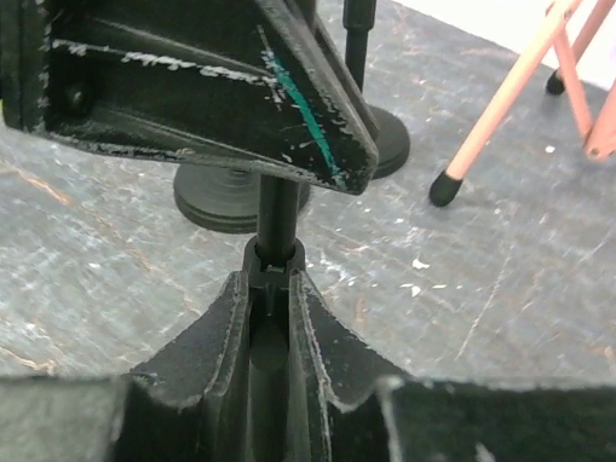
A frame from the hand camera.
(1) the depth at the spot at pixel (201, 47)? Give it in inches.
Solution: It's roughly 4.5 in from the lens.
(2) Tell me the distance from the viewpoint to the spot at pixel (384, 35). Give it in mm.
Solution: Somewhere near 663 mm.
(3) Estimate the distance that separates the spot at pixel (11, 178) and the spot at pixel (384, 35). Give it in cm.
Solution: ~46.6 cm
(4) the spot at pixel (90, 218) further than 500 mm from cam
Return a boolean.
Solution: False
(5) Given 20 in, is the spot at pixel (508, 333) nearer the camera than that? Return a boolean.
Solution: True
